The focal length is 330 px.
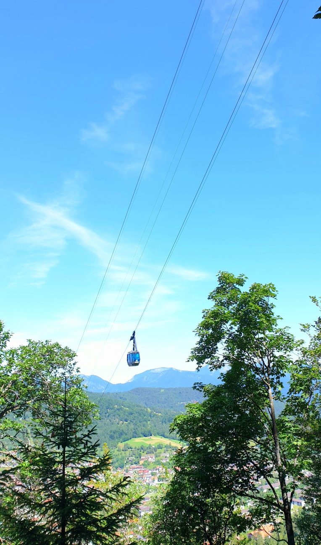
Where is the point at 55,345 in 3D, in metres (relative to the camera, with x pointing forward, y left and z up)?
(19.80, 6.41, -4.46)

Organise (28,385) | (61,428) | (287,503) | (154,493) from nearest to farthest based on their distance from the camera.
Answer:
(61,428) → (287,503) → (28,385) → (154,493)

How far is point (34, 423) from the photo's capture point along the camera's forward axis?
59.9 ft

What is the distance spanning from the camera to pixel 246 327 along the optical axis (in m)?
13.8

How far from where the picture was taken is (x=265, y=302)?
1520 cm

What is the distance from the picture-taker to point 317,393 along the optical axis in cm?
1398

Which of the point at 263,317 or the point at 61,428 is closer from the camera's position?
the point at 61,428

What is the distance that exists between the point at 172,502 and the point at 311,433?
7010 millimetres

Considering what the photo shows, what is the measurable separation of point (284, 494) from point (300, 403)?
11.2ft

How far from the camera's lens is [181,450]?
1588cm

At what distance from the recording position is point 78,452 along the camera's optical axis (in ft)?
23.1

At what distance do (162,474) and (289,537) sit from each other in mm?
11800

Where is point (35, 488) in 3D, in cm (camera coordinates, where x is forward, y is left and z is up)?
(1572, 604, -1047)

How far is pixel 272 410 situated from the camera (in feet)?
45.6

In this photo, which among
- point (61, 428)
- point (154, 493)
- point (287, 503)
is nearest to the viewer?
point (61, 428)

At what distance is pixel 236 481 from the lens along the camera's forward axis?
1328 centimetres

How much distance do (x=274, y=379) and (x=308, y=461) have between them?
3.34m

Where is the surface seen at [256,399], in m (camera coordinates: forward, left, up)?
(14.04, -4.13, -5.49)

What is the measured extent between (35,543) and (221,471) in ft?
30.7

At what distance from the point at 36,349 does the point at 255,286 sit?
42.5 ft

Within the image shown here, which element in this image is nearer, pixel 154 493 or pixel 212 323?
pixel 212 323

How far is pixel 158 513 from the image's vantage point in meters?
18.2

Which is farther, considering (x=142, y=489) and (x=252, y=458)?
(x=142, y=489)
